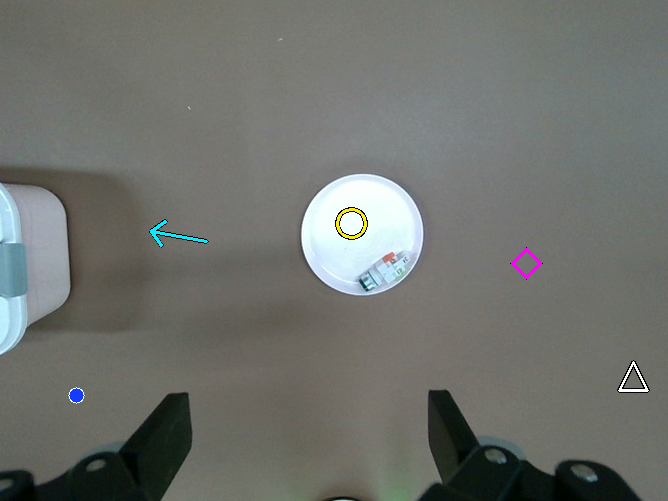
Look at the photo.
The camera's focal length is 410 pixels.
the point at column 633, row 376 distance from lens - 66 cm
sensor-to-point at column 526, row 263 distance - 63 cm
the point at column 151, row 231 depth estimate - 63 cm
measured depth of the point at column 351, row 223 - 62 cm
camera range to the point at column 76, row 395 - 67 cm
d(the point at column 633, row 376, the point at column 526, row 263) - 27 cm
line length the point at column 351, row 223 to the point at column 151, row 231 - 31 cm
